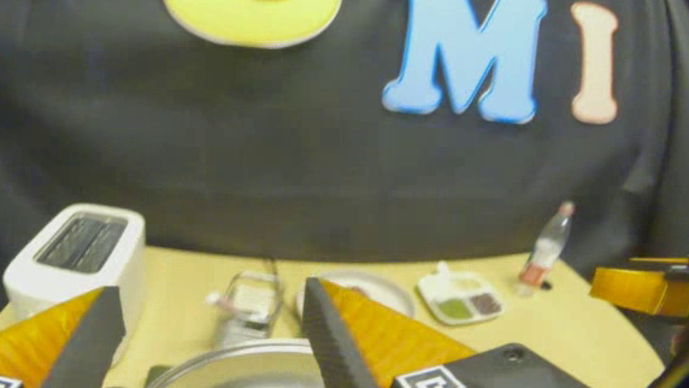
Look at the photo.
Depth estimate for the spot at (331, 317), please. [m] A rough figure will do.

roughly 0.13 m

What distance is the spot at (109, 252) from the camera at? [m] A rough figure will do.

roughly 0.45 m

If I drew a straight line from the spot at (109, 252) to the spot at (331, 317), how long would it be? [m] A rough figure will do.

roughly 0.44 m

